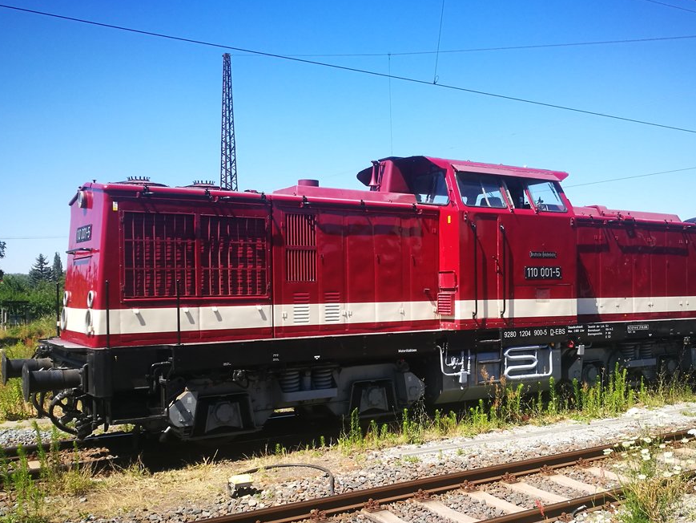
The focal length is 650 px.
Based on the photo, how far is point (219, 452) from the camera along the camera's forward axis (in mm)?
8581

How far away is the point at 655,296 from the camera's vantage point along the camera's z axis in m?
12.1

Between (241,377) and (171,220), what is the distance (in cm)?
210

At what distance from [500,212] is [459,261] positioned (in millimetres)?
1163

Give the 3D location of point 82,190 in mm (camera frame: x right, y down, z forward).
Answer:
(-3248, -860, 8282)

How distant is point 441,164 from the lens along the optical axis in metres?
9.97

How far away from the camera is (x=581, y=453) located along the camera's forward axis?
7.88m

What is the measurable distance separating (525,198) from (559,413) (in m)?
3.75

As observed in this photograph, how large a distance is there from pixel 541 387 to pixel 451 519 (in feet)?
16.3

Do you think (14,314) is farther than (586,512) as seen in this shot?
Yes

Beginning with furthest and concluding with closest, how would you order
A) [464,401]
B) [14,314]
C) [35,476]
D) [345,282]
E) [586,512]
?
[14,314], [464,401], [345,282], [35,476], [586,512]

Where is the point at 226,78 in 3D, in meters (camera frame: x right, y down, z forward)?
(-6.66, -10.04, 36.91)

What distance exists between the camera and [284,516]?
616 cm

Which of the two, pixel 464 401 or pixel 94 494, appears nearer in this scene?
pixel 94 494

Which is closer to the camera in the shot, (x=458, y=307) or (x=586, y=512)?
(x=586, y=512)

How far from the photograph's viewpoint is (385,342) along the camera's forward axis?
9059mm

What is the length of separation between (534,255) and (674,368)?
15.6ft

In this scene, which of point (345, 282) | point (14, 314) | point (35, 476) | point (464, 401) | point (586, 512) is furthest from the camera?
point (14, 314)

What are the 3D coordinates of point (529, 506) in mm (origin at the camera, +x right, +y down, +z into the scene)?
(1880, 2534, 6460)

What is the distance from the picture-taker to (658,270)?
12204 millimetres

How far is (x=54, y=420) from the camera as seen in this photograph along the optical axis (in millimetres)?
7907

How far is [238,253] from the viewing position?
844cm

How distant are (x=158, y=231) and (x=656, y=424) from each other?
7.93 meters
